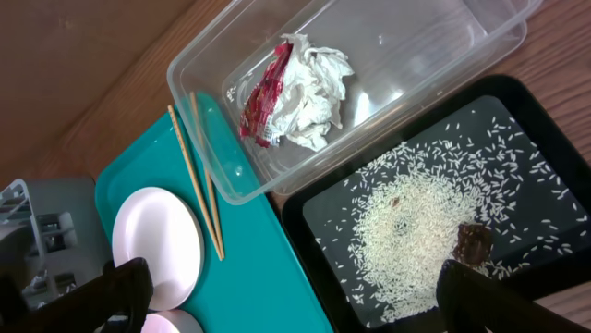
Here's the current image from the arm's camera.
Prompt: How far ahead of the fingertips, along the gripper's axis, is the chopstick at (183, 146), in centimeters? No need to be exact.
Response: about 34 centimeters

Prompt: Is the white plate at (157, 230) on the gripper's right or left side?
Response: left

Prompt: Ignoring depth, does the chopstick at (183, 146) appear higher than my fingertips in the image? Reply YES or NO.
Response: YES

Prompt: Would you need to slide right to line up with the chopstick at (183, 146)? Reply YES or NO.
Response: NO

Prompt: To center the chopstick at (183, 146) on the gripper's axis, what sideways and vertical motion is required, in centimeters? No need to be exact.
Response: 16 centimeters to the left, 9 centimeters down

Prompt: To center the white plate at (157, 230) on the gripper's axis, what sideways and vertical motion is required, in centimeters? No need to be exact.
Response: 22 centimeters to the left, 22 centimeters down

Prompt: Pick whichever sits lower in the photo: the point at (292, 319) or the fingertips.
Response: the point at (292, 319)

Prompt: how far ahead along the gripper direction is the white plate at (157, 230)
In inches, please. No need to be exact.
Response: about 12 inches

